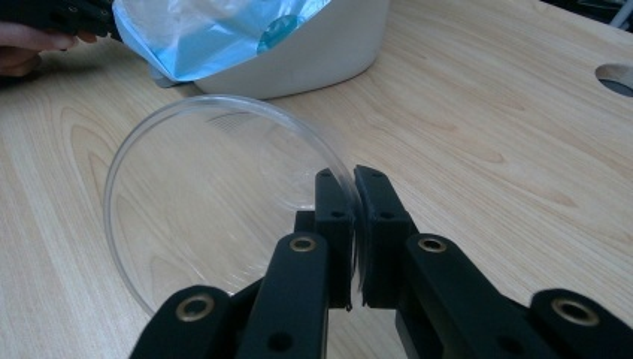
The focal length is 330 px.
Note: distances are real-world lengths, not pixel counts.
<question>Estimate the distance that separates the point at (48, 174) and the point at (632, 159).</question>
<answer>About 42.1 cm.</answer>
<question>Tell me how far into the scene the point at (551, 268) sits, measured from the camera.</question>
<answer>About 18.6 cm.</answer>
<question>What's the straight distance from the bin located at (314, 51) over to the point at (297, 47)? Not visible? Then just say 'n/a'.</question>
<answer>About 1.5 cm.</answer>
